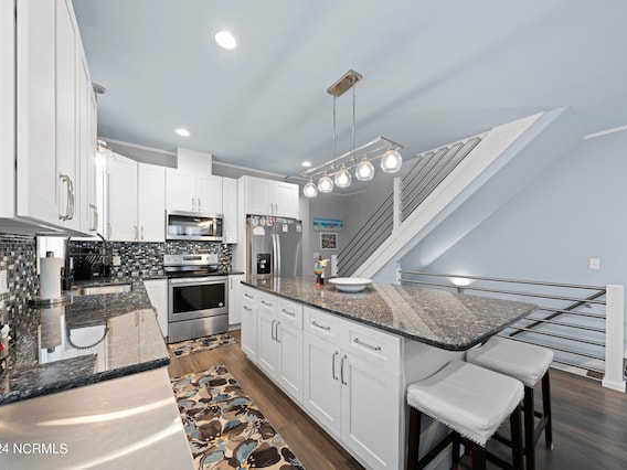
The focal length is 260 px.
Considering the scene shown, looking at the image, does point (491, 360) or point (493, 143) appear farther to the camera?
point (493, 143)

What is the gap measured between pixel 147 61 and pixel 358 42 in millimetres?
1573

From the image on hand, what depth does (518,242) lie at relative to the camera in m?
3.63

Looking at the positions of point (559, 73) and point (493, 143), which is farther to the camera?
point (493, 143)

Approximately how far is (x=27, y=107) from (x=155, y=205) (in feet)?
10.5

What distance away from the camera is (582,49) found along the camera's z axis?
1669mm

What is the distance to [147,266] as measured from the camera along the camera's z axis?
371 cm

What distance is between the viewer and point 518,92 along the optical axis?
7.09 ft

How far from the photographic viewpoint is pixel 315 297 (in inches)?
76.9

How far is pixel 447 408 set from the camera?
3.56 ft

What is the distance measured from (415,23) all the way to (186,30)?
1.46 meters

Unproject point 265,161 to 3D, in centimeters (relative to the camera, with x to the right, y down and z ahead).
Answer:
(-76, -118, 419)

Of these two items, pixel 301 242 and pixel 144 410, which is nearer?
pixel 144 410

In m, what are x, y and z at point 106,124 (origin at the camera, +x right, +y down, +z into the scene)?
(-2.35, -1.26, 3.03)

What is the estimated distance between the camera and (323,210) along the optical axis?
594cm

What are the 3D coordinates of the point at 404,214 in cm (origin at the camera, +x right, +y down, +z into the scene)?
(149, -33, 415)

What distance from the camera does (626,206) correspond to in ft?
9.09

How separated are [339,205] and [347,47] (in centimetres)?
450

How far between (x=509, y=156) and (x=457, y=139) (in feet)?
2.12

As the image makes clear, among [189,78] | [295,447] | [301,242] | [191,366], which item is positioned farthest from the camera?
[301,242]

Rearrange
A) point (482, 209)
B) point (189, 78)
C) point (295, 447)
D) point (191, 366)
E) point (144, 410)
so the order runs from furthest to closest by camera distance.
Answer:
1. point (482, 209)
2. point (191, 366)
3. point (189, 78)
4. point (295, 447)
5. point (144, 410)

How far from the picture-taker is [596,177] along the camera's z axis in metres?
2.97

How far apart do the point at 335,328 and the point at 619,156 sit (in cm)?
385
